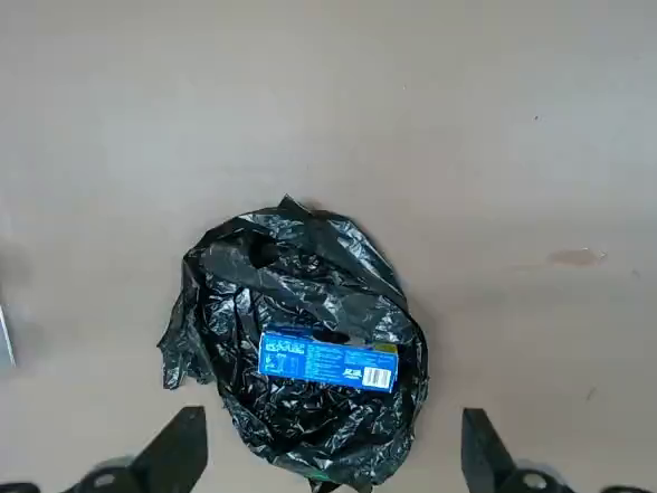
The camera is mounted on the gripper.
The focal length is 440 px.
- fingers to the bag at pixel (302, 302) forward along the approach axis: 0.351m
- TCP lateral offset to the bag at pixel (302, 302): left 0.065m
